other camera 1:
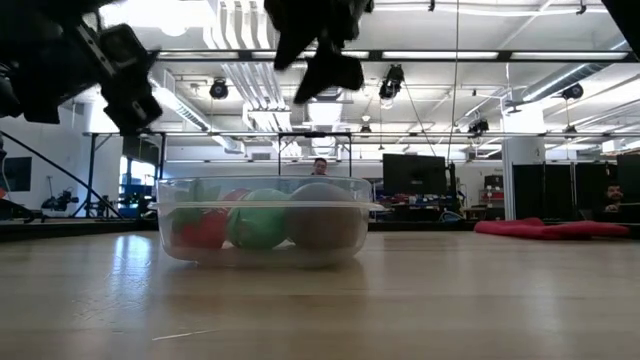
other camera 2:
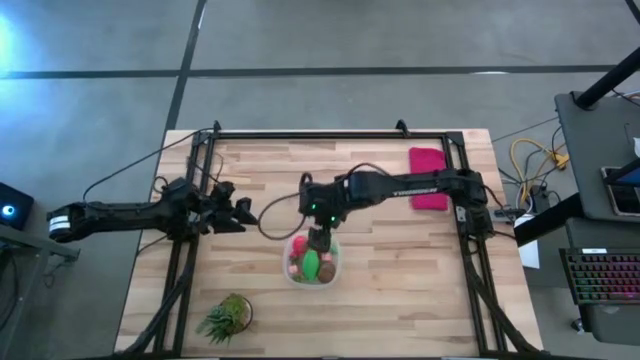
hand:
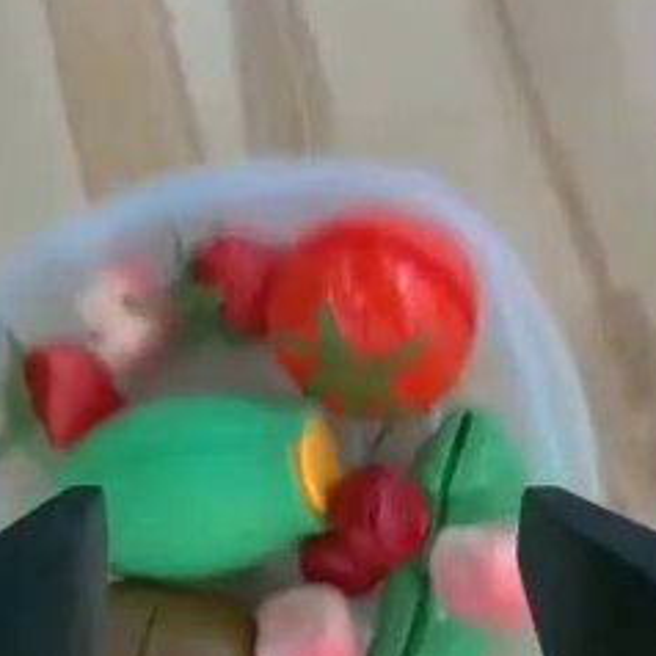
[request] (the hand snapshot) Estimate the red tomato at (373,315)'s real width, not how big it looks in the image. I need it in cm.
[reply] 5.4
